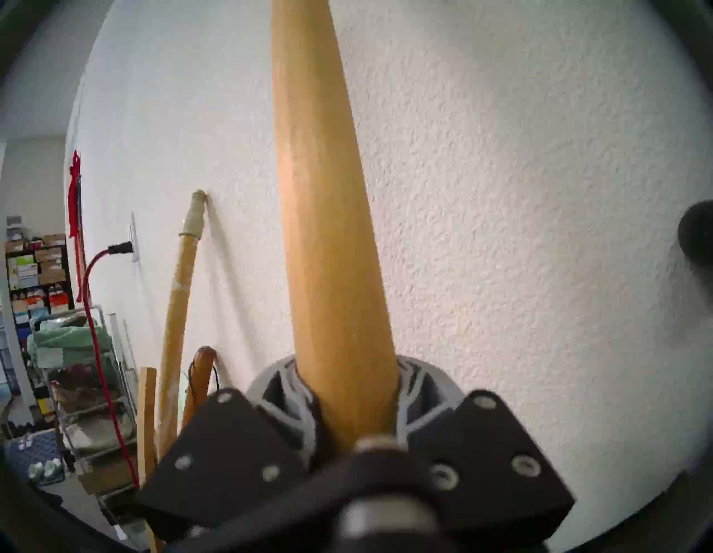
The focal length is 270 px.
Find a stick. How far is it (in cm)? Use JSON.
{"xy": [328, 231], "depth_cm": 8.5}
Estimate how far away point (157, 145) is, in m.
0.471
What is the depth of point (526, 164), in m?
0.163
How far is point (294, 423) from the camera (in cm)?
7.1
